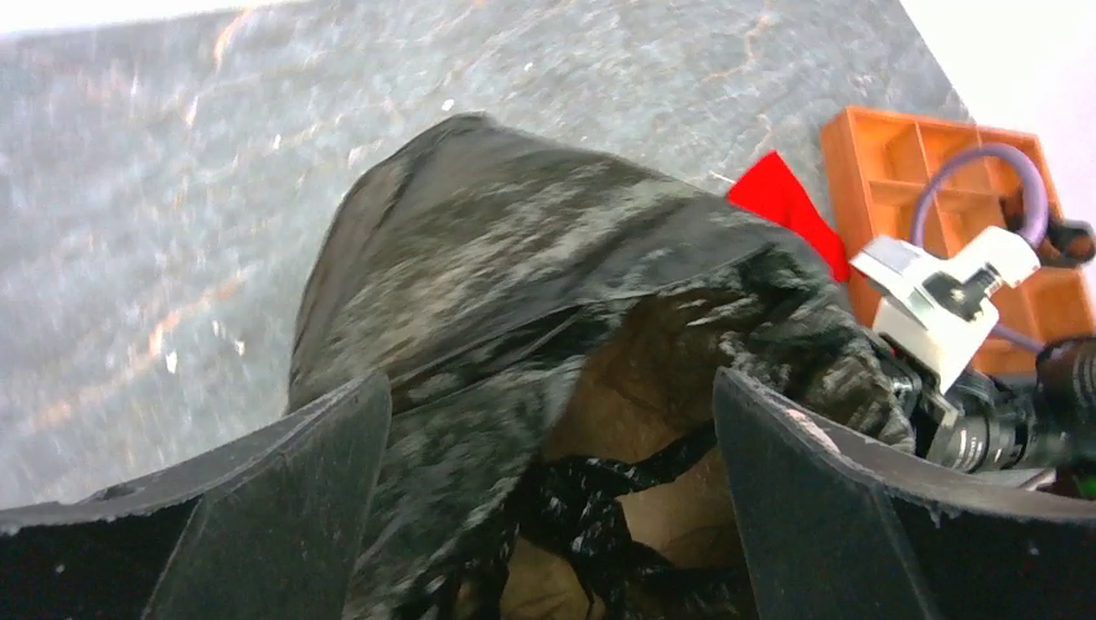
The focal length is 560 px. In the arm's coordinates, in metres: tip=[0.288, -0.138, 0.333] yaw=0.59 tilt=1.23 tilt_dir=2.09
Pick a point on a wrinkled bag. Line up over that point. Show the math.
Wrinkled bag: at (517, 271)
Where the gripper would land: (534, 400)
Error right in the picture ~ -0.007 m
Error up in the picture ~ 0.042 m
Picture right, in the arm's axes = (cos(yaw), sin(yaw)) = (cos(0.59), sin(0.59)) = (0.831, 0.556)
Picture up, in the arm's axes = (-sin(yaw), cos(yaw)) = (-0.556, 0.831)
Move = error right * picture right + error up * picture up = -0.007 * (0.831, 0.556) + 0.042 * (-0.556, 0.831) = (-0.029, 0.031) m
New position = tip + move = (0.288, -0.138) + (-0.029, 0.031) = (0.259, -0.107) m
Distance to move = sqrt((-0.029)**2 + 0.031**2) = 0.042 m
Lined up already (within 0.02 m)? 0.042 >= 0.02, so no
